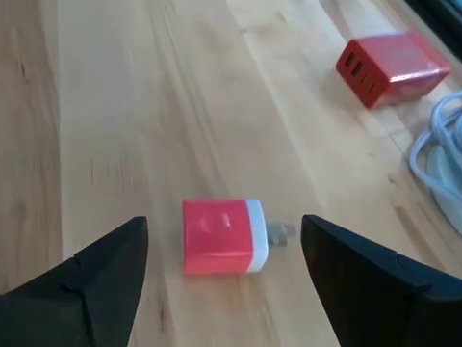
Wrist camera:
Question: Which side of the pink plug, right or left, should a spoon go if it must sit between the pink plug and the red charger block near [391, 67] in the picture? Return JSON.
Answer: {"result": "right"}

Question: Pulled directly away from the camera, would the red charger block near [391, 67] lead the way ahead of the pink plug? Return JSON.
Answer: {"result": "yes"}

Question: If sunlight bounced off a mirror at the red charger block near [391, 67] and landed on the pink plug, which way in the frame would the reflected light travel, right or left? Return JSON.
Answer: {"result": "left"}

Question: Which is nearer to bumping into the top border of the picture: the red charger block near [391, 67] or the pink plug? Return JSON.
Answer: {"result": "the red charger block"}

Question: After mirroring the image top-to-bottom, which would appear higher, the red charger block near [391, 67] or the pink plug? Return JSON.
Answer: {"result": "the pink plug"}

